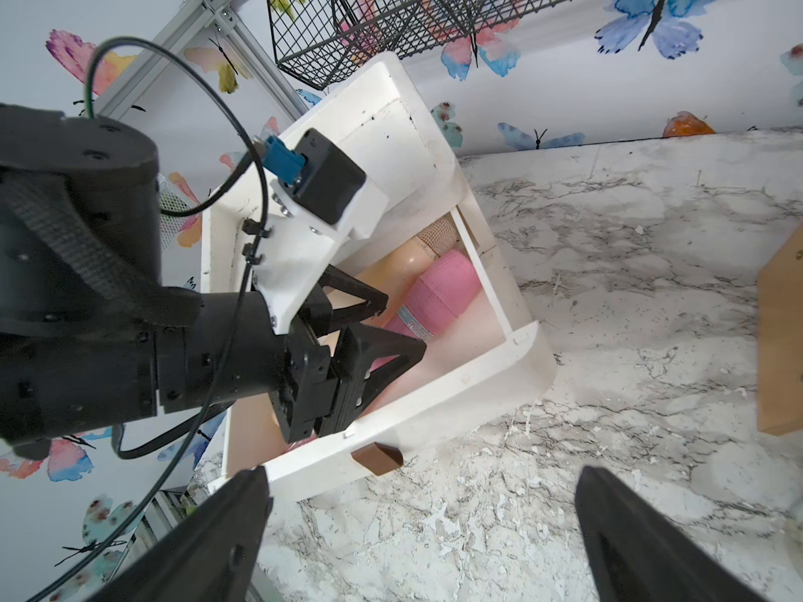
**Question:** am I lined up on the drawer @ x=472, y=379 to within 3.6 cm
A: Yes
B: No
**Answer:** B

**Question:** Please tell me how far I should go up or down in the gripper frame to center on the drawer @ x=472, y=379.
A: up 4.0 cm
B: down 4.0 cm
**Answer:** B

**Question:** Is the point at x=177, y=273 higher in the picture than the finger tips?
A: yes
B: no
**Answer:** A

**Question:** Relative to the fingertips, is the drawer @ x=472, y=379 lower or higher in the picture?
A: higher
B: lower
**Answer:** A

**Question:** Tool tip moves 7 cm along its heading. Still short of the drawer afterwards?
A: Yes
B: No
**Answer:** A

